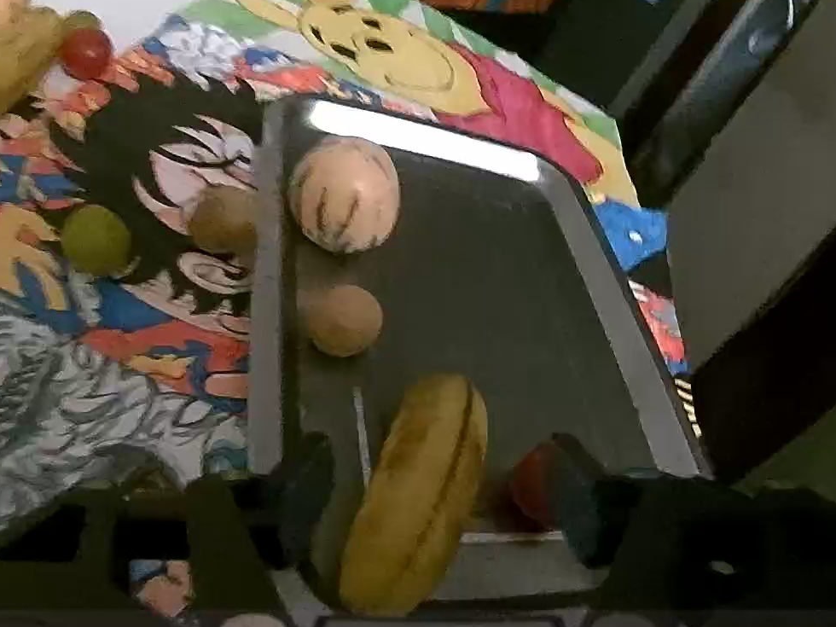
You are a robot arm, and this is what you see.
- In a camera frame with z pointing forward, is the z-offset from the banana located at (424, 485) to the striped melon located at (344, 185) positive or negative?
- Positive.
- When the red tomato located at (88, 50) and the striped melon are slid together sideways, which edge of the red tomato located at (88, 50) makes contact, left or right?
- Right.
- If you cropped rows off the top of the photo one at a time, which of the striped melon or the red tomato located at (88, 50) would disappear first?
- The red tomato.
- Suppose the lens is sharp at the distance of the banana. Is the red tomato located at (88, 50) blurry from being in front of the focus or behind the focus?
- Behind the focus.
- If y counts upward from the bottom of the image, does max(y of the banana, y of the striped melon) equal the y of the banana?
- No.
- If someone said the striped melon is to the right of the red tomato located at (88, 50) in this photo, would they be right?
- Yes.
